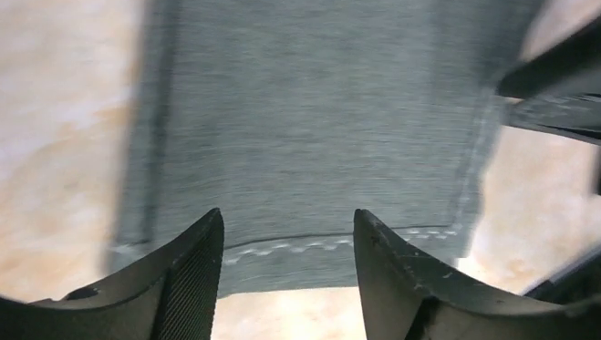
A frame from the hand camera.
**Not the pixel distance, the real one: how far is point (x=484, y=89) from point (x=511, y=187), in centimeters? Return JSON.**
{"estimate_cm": 10.2}

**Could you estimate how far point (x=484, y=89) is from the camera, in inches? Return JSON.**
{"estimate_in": 11.4}

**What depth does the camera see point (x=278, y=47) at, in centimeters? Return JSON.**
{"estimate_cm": 20.1}

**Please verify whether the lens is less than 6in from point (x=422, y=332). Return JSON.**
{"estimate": true}

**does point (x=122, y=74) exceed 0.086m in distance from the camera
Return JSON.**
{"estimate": true}

